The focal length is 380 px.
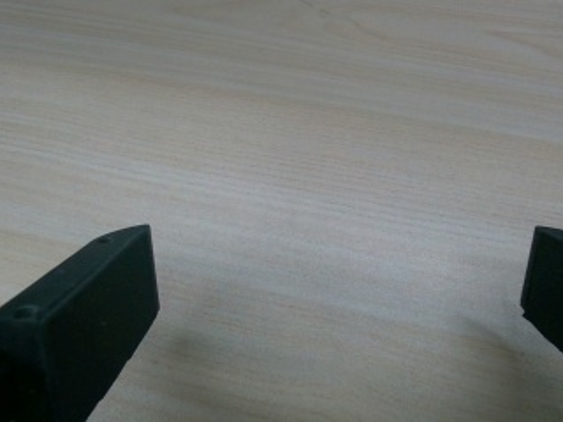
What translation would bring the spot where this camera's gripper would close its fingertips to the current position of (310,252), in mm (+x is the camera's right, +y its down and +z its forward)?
(-5, 6, 25)

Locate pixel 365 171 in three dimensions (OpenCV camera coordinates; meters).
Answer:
(0.035, -0.016, 0.158)

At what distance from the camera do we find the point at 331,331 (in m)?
0.120

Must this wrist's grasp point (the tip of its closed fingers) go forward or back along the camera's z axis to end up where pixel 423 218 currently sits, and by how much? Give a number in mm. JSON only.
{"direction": "forward", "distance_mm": 32}

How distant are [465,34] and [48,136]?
8.81 inches

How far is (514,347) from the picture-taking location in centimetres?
11.5

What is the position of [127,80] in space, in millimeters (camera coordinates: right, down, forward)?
(-77, -66, 196)

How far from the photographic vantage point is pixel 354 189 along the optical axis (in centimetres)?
15.3

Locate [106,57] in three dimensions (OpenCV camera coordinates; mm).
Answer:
(-93, -82, 207)

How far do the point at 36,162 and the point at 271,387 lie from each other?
0.441ft

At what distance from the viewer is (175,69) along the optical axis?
20.0 centimetres

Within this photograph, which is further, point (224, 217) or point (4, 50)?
point (4, 50)

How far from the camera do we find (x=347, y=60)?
0.661 feet

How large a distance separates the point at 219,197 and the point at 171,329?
0.173 feet

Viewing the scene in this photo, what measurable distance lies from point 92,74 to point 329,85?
121mm

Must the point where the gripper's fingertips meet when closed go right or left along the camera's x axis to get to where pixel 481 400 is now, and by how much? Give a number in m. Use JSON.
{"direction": "right", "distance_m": 0.043}

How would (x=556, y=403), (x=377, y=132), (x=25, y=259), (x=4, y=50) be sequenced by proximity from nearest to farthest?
(x=556, y=403) < (x=25, y=259) < (x=377, y=132) < (x=4, y=50)

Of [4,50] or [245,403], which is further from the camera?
[4,50]

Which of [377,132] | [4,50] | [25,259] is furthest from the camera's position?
[4,50]

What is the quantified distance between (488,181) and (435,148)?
2.6 cm

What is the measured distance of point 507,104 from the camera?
0.179 metres

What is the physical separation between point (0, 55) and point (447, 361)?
256 mm

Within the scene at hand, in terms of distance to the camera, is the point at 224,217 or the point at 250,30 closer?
the point at 224,217

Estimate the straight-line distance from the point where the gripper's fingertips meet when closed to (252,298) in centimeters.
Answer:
3.6

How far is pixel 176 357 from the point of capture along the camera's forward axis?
0.118m

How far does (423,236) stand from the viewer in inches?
5.46

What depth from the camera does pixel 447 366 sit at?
4.44 inches
